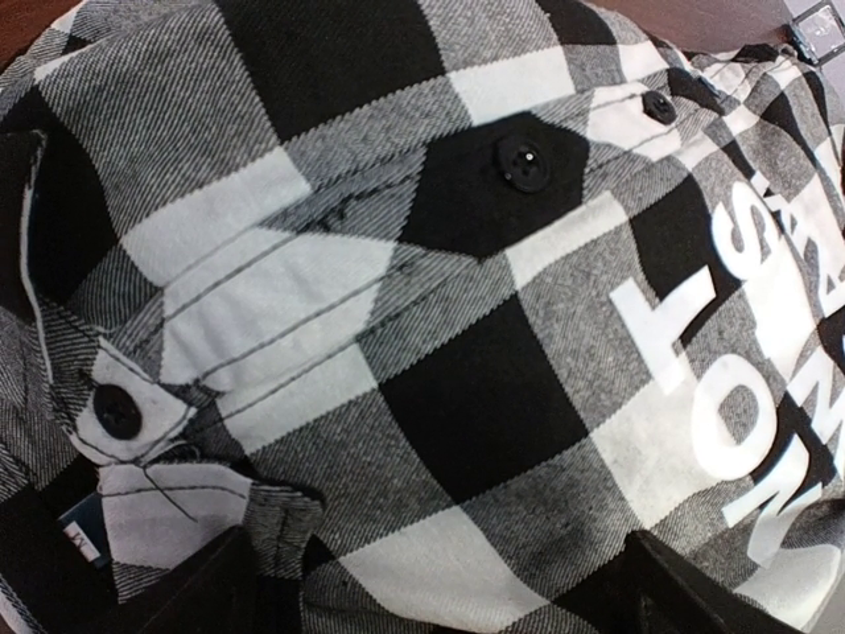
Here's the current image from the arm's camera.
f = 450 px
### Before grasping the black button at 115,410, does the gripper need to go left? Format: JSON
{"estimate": true}

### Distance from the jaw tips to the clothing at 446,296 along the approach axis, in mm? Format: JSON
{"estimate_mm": 15}

